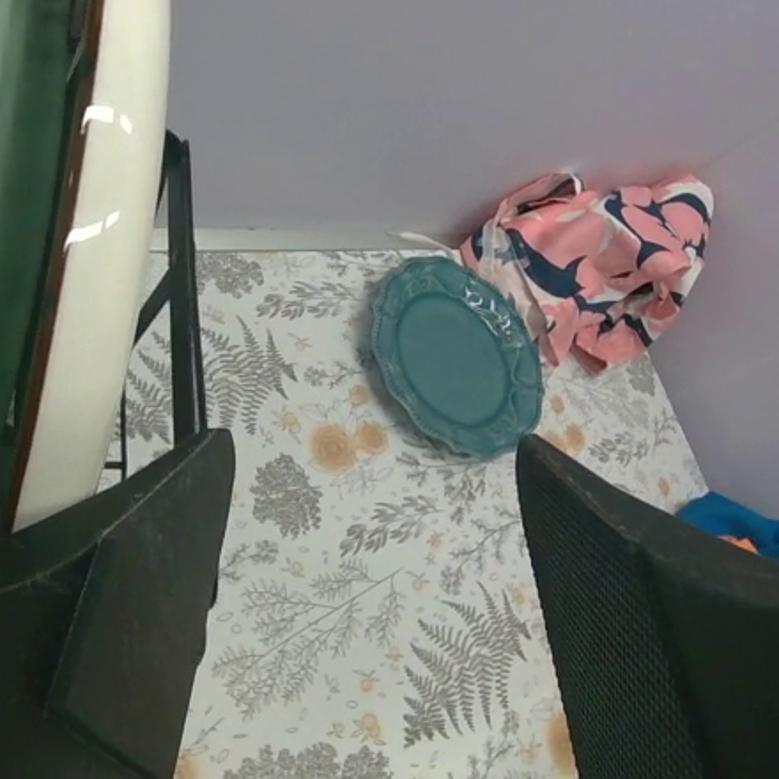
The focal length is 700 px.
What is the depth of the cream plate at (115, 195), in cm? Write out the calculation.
Physical size ~ 1.4 cm
Edges: (71, 225), (151, 237)
Size in the image = sqrt((151 - 71)**2 + (237 - 225)**2) = 81 px
Distance = focal length * physical size / size in the image = 700 * 1.4 / 81 = 12.1 cm
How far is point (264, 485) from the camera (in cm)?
51.3
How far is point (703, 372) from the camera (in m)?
0.86
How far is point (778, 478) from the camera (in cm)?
80.6
